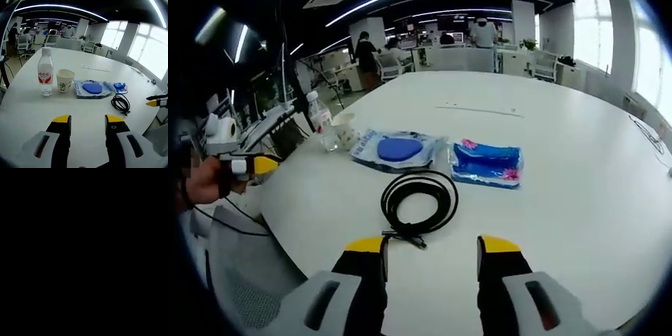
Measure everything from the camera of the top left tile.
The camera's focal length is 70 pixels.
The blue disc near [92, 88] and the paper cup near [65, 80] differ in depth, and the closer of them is the paper cup.
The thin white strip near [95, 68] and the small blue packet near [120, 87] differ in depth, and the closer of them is the small blue packet.
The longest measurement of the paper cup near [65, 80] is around 0.093 meters.
